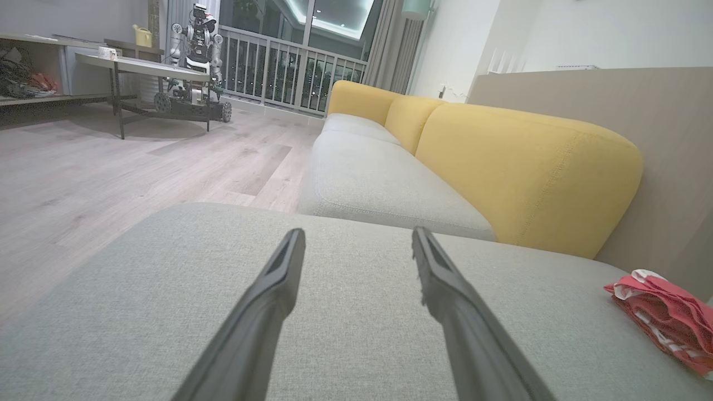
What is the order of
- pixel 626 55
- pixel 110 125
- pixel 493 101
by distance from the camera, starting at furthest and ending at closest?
1. pixel 110 125
2. pixel 493 101
3. pixel 626 55

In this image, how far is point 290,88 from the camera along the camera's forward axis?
3.465 m

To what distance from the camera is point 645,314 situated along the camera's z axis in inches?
14.95

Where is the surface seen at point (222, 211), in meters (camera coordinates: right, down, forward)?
(-0.226, 0.035, 0.469)

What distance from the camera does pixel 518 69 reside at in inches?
67.91

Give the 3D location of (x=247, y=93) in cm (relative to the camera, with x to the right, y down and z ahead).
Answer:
(-135.3, -125.5, 346.1)

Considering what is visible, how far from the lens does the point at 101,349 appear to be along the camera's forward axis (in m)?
0.214

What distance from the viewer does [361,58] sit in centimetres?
343.8

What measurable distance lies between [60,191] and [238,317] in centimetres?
147.2

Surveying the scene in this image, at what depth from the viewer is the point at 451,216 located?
2.517 ft

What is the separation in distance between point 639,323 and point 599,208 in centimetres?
42.1

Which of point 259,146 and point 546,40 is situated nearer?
point 546,40

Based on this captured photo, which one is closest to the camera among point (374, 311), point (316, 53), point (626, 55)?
point (374, 311)

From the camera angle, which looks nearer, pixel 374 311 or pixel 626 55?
pixel 374 311

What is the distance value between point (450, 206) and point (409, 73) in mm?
2899

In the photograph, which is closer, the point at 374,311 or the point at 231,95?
the point at 374,311

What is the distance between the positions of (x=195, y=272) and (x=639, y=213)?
1.048 m

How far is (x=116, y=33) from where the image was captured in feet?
7.180

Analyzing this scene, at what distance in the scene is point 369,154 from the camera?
1110 mm

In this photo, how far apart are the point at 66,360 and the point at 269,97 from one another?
3.649 meters

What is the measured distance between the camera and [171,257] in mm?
334

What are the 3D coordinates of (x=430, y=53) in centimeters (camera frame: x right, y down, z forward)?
(76.7, -138.1, 269.3)

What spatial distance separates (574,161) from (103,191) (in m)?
1.647
